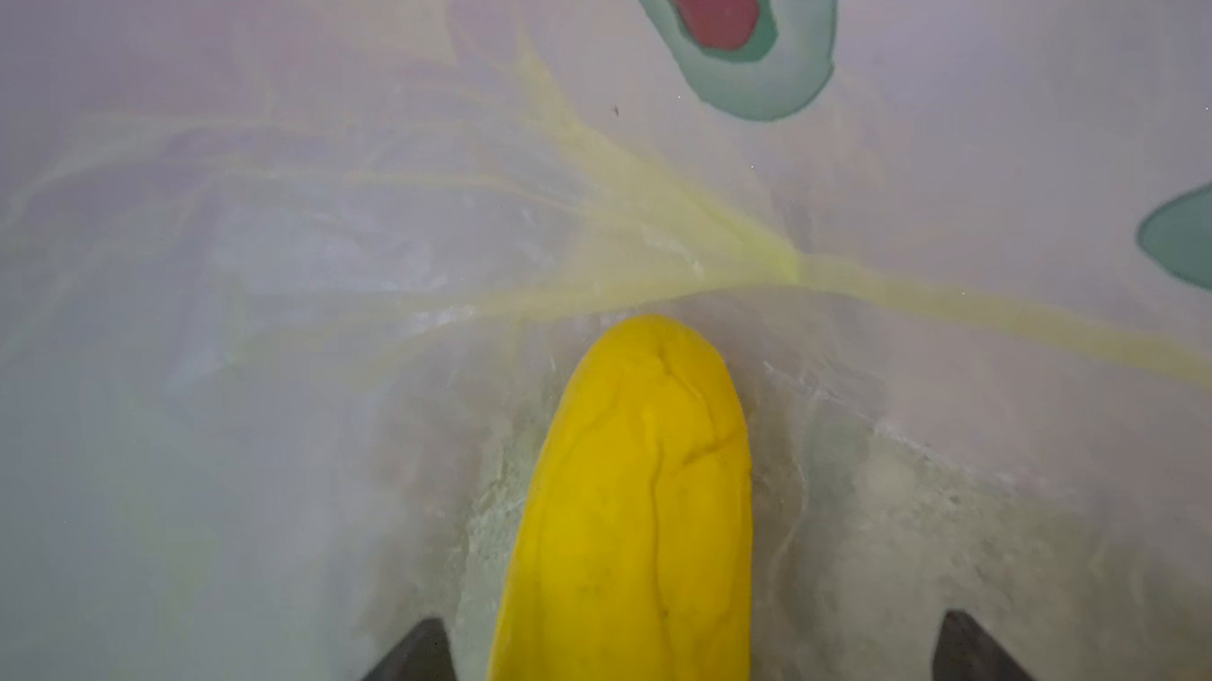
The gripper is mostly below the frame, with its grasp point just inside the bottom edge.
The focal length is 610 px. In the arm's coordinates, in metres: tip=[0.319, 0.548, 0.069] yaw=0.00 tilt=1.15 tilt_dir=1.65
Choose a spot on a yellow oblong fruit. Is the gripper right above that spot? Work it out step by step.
Yellow oblong fruit: at (631, 570)
Going straight down, the gripper lands at: (692, 661)
Error right in the picture ≈ -0.010 m
Error up in the picture ≈ 0.014 m
Picture right, in the arm's axes = (cos(yaw), sin(yaw)) = (cos(0.00), sin(0.00)) = (1.000, 0.000)
Picture up, in the arm's axes = (-sin(yaw), cos(yaw)) = (0.000, 1.000)
Move = error right * picture right + error up * picture up = -0.010 * (1.000, 0.000) + 0.014 * (0.000, 1.000) = (-0.010, 0.014) m
Target = tip + move = (0.319, 0.548) + (-0.010, 0.014) = (0.309, 0.562) m
Length of the move = sqrt((-0.010)^2 + 0.014^2) = 0.017 m
Lined up (within 0.02 m)? 0.017 < 0.02, so yes
